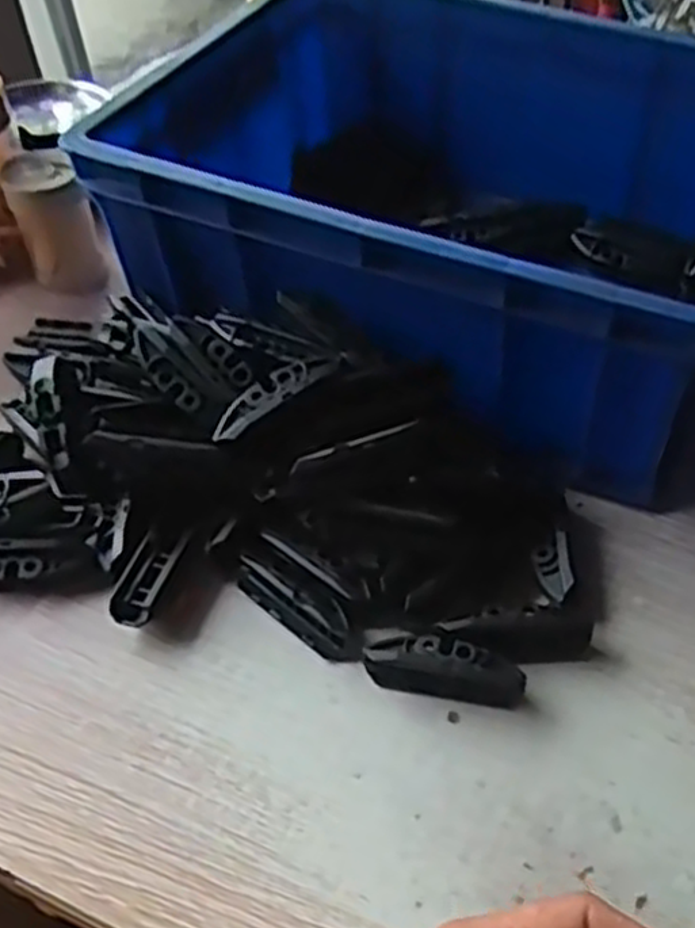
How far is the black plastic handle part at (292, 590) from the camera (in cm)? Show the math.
Edges: (242, 550), (361, 653)
True span ≈ 7.4 cm
Apparent span = sqrt((361 - 242)^2 + (653 - 550)^2) = 157 px
Focal length ≈ 920 px
Distance = focal length * true span / apparent span = 920 * 7.4 / 157 = 43.4 cm
